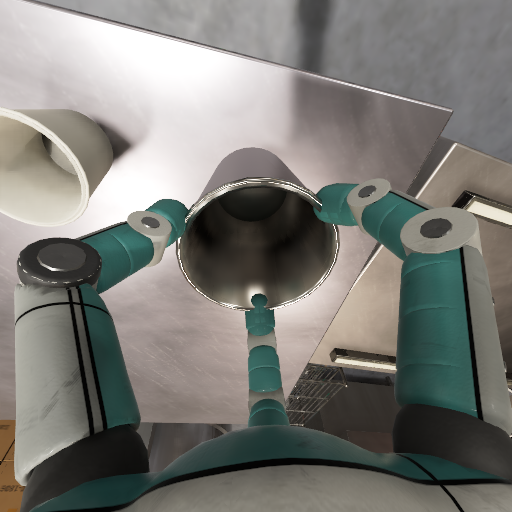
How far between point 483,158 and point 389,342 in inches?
19.91

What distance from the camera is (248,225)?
0.695ft

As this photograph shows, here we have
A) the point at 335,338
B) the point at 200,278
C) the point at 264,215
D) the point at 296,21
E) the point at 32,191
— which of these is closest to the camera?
the point at 200,278

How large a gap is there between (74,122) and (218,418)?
0.72m

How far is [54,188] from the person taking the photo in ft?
0.83

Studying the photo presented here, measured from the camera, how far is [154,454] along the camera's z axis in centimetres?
143.3

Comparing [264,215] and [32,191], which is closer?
[264,215]

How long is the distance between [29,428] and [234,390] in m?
0.62

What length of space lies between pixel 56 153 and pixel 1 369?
1.595 ft

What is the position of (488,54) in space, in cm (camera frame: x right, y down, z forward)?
(88.7, -76.9, 97.6)

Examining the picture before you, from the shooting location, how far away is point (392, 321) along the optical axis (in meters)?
0.67

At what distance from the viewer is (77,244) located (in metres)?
0.07

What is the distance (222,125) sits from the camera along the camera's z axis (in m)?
0.26

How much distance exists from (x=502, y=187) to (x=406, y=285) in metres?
0.57

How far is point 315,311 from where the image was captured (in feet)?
1.45

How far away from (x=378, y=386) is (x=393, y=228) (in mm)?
2682

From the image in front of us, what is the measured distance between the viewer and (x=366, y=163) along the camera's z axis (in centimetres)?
29.2

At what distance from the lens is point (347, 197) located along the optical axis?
0.338 feet

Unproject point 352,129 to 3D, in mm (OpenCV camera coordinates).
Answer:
(102, -133, 270)

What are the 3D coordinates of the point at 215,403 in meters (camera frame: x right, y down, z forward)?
(-0.099, 0.361, 0.627)

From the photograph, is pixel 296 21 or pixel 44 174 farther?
pixel 296 21

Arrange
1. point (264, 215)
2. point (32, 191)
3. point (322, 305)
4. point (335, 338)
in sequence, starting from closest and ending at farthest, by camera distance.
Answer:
1. point (264, 215)
2. point (32, 191)
3. point (322, 305)
4. point (335, 338)

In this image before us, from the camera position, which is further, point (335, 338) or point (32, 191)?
point (335, 338)
